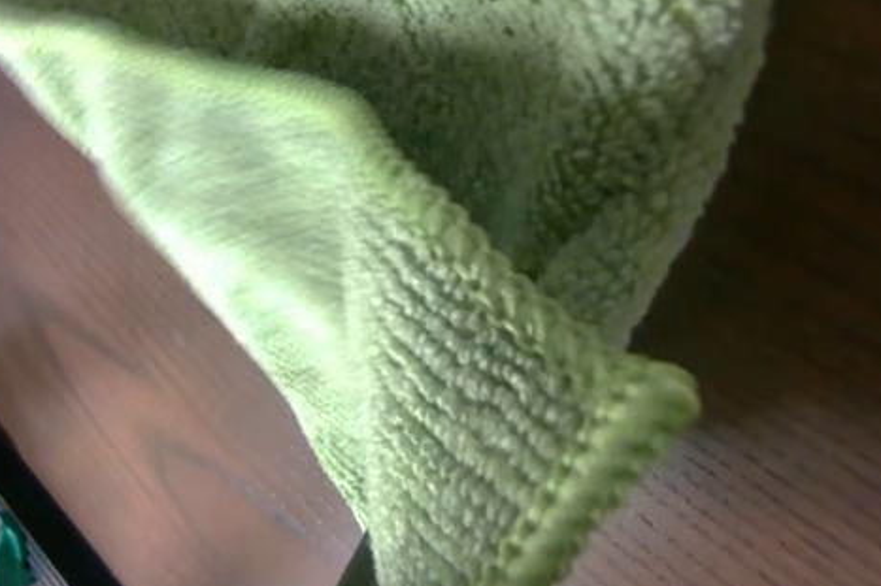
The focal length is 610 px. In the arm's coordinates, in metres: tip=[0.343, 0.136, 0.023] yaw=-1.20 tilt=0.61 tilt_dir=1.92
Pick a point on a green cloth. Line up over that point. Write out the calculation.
Green cloth: pixel (385, 189)
Going straight down, the gripper lands at: (529, 413)
Gap right in the image ~ -0.010 m
Gap up in the image ~ 0.050 m
Image right, in the arm's axes = (cos(yaw), sin(yaw)) = (cos(-1.20), sin(-1.20)) = (0.362, -0.932)
Image up, in the arm's axes = (-sin(yaw), cos(yaw)) = (0.932, 0.362)
Move = gap right * image right + gap up * image up = -0.010 * (0.362, -0.932) + 0.050 * (0.932, 0.362) = (0.043, 0.027) m
Goal = tip + move = (0.343, 0.136) + (0.043, 0.027) = (0.386, 0.163) m
Length of the move = sqrt(0.043**2 + 0.027**2) = 0.051 m
Lined up before moving (within 0.02 m)? 0.051 >= 0.02, so no
